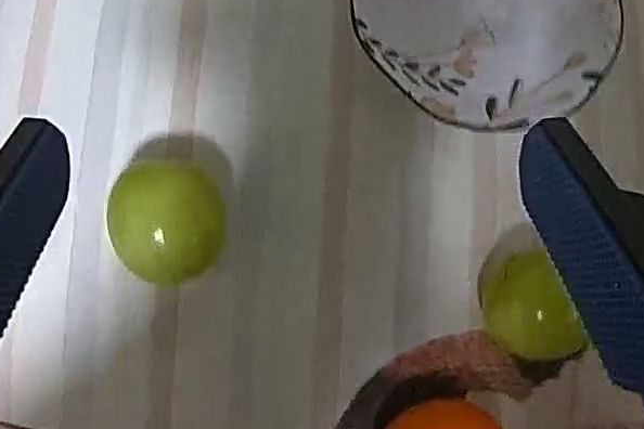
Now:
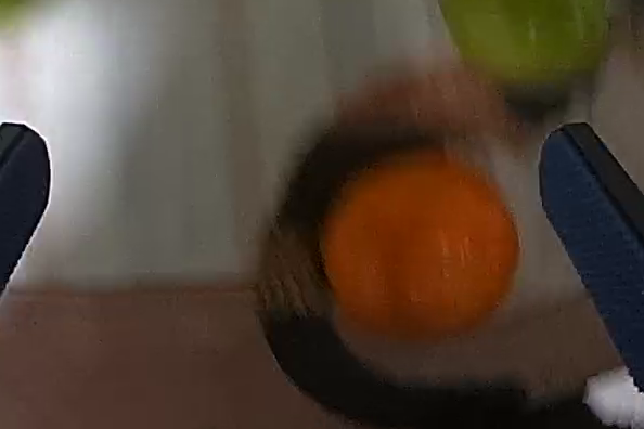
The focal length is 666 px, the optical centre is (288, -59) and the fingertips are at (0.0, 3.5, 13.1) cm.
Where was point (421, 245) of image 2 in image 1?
out of view
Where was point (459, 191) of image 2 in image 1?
[472, 419]
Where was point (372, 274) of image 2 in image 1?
out of view
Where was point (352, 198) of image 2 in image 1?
[395, 418]
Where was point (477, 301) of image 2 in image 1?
out of view
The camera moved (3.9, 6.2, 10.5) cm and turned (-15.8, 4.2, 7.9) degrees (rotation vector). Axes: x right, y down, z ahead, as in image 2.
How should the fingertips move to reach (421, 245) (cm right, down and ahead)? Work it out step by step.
In image 1: out of view, so can't triangulate
Depth ≈ 19.7 cm
Right of the camera ≈ 4.3 cm
Down from the camera ≈ 9.9 cm
Offset = (right, down, depth) − fingertips = (4.3, 9.9, 19.7) − (0.0, 3.5, 13.1) = (4.3, 6.4, 6.6) cm
Would the fingertips close on that exact spot? no
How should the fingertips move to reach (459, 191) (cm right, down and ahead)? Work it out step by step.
In image 1: (472, 419)
Lens distortion: too large to triangulate
Depth ≈ 21.1 cm
Right of the camera ≈ 5.8 cm
Down from the camera ≈ 8.6 cm
Offset = (right, down, depth) − fingertips = (5.8, 8.6, 21.1) − (0.0, 3.5, 13.1) = (5.8, 5.1, 8.0) cm
Would the fingertips close on that exact spot? no
